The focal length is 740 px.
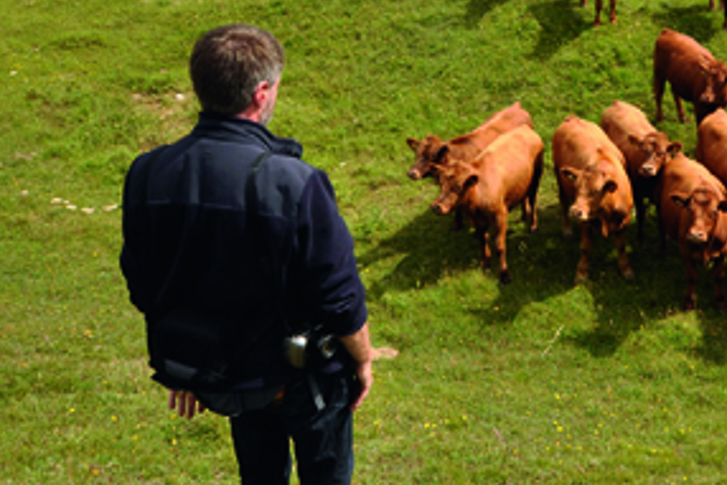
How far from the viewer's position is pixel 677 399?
25.9 feet

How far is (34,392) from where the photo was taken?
8.35 metres

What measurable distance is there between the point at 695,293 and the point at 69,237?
9.57 m

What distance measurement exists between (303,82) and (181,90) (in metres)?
2.67

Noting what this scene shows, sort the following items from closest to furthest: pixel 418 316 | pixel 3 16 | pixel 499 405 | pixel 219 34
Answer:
pixel 219 34
pixel 499 405
pixel 418 316
pixel 3 16

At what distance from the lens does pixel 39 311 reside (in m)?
10.5

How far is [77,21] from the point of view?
21.1m

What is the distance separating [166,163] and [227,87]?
454mm

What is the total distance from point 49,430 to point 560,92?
10.8 m

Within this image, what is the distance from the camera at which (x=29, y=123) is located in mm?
16889

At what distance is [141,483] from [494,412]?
3291 millimetres

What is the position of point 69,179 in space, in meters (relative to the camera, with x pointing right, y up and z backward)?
(-5.01, 1.24, -15.01)

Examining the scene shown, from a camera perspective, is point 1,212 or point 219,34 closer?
point 219,34

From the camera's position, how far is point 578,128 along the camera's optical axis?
11.1 metres

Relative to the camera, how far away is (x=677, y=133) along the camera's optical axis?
1321cm

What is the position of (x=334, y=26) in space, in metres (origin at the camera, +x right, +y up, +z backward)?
(-0.61, 5.37, -18.66)

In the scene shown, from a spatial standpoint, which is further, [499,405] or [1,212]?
[1,212]

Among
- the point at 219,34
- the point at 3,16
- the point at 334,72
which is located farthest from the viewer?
the point at 3,16

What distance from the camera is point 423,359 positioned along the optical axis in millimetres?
9312

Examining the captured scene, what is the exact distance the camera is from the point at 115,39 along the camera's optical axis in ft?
65.6

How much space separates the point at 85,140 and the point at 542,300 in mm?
10237

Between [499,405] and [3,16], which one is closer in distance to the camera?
[499,405]

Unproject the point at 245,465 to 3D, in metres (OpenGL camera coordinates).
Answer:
(-0.57, -1.19, -4.47)
